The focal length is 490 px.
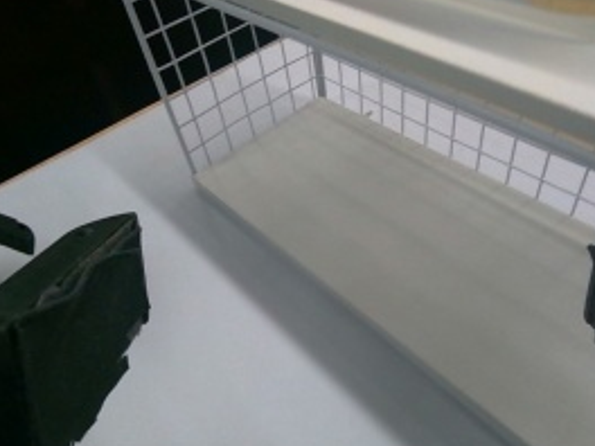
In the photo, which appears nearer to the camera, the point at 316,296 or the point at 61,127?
the point at 316,296

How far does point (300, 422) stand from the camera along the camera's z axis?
284 mm

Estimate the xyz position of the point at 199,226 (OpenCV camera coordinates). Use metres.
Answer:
(-0.078, 0.002, 0.402)

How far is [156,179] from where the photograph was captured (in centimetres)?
45.1

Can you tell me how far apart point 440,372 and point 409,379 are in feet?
0.076

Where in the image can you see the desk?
(219, 386)

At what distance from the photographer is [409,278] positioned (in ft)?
1.039

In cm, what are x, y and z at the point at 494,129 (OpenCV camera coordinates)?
(17.1, -8.1, 41.1)

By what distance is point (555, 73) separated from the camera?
13.1 centimetres

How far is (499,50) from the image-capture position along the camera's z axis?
5.66 inches

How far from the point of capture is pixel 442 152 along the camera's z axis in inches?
15.87

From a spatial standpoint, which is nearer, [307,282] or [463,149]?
[307,282]

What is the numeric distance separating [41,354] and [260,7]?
175mm

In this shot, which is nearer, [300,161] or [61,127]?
[300,161]

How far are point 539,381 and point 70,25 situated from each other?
121.5cm

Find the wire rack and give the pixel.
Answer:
(433, 116)

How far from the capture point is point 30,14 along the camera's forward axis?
1.079 m

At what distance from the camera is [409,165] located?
1.270 feet

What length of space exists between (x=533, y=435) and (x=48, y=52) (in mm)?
1235
